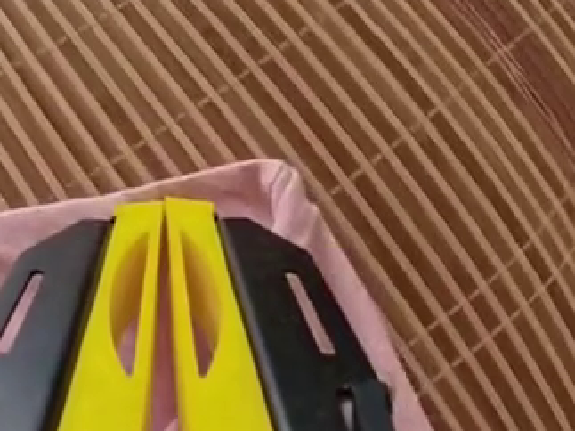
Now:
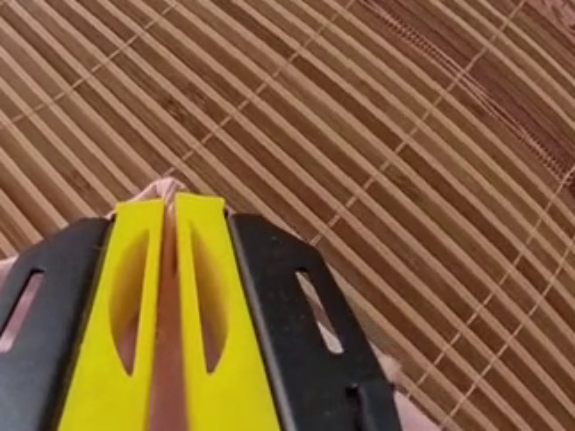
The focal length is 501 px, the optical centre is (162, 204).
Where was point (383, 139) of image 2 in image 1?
[417, 101]
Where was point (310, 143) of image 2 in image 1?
[343, 96]
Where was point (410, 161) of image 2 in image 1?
[440, 127]
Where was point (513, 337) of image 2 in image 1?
[509, 320]
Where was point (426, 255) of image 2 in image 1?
[437, 221]
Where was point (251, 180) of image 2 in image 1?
[282, 123]
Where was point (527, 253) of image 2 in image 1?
[537, 241]
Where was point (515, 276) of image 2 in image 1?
[522, 261]
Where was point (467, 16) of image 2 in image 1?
out of view
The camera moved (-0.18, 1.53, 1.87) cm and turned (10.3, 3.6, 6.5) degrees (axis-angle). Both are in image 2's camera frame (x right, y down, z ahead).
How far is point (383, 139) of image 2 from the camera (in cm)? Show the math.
Same point in image 1: (417, 101)
Lens distortion: too large to triangulate
Depth ≈ 34.5 cm
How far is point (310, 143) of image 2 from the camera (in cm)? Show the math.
Same point in image 1: (343, 96)
Lens distortion: too large to triangulate
Depth ≈ 34.3 cm
